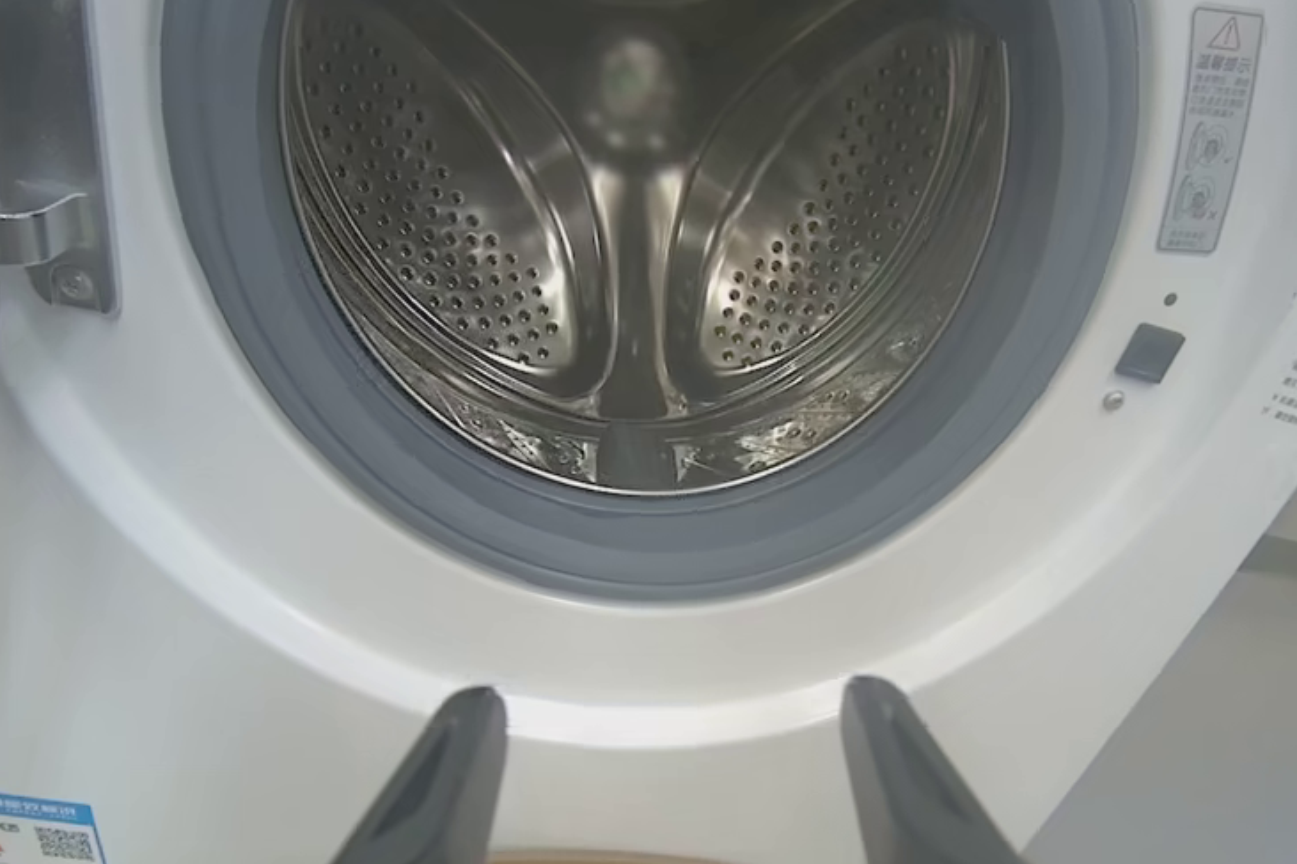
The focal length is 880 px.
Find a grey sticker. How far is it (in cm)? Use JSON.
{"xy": [1209, 128], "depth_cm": 28.6}
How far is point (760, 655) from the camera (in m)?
0.407
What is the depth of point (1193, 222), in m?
0.304
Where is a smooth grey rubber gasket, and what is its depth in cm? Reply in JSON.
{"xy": [625, 545], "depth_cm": 37.0}
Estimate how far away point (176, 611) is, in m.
0.342
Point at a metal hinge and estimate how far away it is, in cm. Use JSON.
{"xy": [43, 146], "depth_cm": 24.5}
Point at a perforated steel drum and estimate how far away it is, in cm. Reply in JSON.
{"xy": [643, 236], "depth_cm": 56.4}
